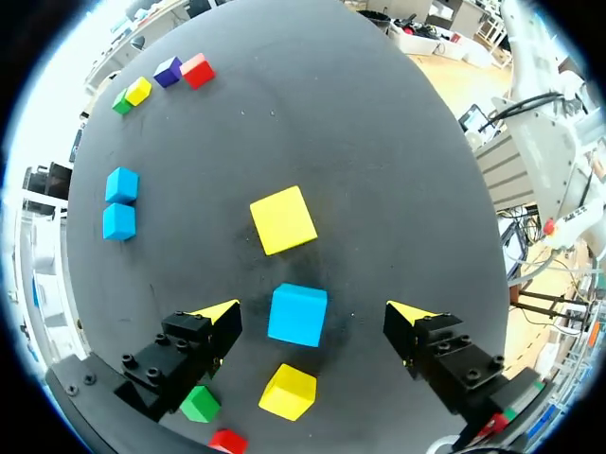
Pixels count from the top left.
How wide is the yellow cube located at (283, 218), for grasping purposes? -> Approximately 3.0 centimetres
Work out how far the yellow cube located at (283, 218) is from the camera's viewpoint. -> Approximately 10.6 centimetres
